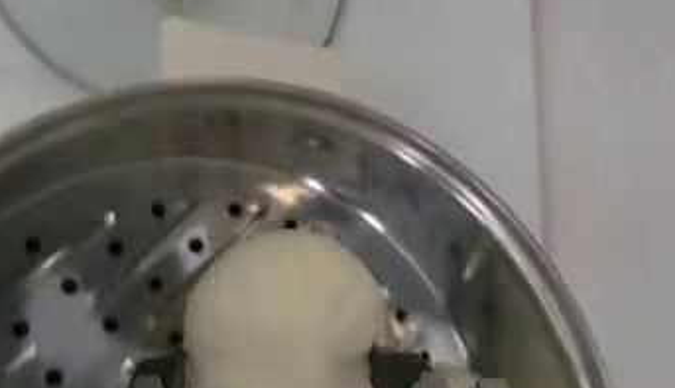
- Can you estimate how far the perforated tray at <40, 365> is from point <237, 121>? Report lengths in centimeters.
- 12.4 centimeters
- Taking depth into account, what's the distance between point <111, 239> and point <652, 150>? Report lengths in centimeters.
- 40.9 centimeters
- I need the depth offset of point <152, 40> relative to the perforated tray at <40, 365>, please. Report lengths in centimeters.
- 21.0 centimeters
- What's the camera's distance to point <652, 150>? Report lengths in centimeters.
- 50.9 centimeters
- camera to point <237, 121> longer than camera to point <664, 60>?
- Nope
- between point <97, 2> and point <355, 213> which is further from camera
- Point <97, 2>
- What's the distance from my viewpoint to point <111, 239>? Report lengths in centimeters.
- 26.4 centimeters
